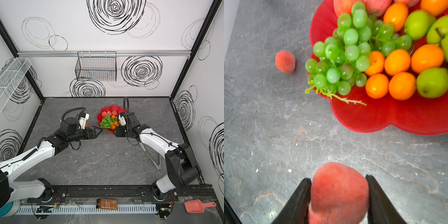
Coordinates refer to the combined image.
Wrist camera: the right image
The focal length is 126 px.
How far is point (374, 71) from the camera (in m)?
0.18
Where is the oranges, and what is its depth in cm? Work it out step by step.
Position in the image: (397, 62)
Edge pixels: (393, 51), (400, 71)
Span in pixels = √((400 - 393)² + (71 - 51)²) = 21 px
True span ≈ 2.7 cm
Depth = focal length · true span / span in pixels = 126 · 2.7 / 21 = 16.2 cm
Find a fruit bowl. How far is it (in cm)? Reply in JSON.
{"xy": [414, 120], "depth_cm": 13.2}
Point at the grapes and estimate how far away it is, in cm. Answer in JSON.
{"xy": [342, 56], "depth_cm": 17.2}
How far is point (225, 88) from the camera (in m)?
0.46
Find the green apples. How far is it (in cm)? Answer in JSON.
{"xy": [432, 82], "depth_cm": 13.3}
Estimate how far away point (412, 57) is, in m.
0.16
